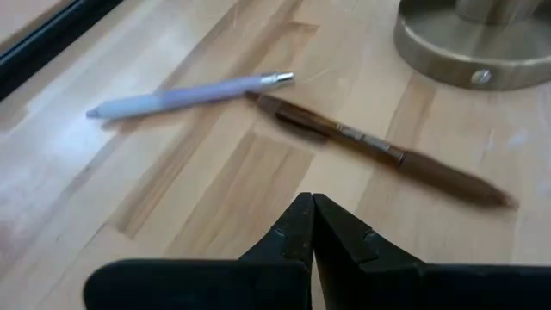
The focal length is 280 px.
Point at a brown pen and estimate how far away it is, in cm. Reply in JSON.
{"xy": [463, 185], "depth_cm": 12.1}
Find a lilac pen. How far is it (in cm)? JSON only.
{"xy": [144, 104], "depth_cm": 18.6}
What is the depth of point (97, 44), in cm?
25.8
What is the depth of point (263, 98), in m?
0.172
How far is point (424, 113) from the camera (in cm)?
14.9
